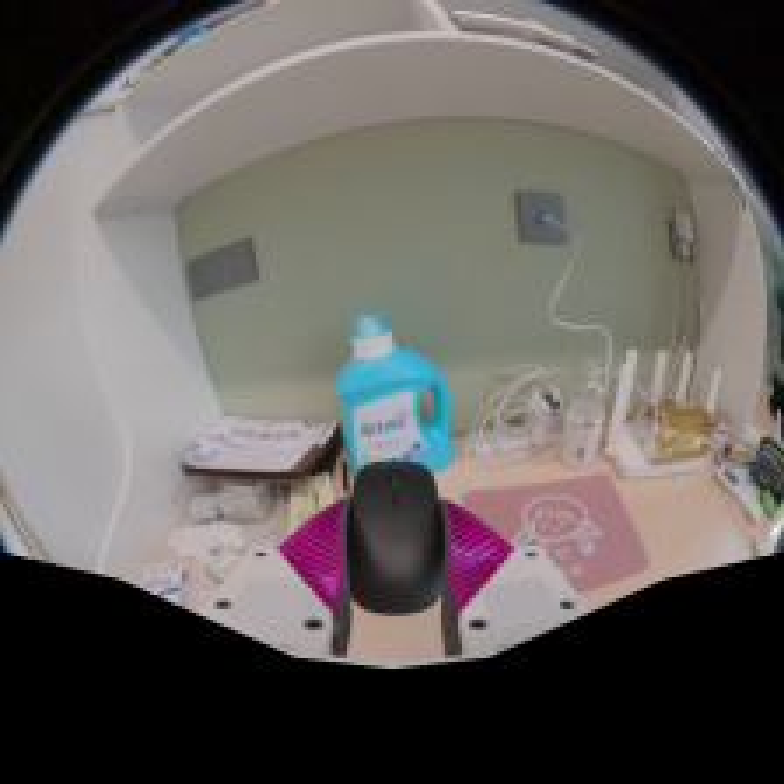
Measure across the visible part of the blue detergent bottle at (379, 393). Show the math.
True span ≈ 16.4 cm
Endpoints: (341, 396), (446, 388)
Apparent span = √((446 − 341)² + (396 − 388)²) = 105 px
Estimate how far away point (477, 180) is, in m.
0.40
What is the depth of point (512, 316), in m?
0.49
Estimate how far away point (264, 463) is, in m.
0.45
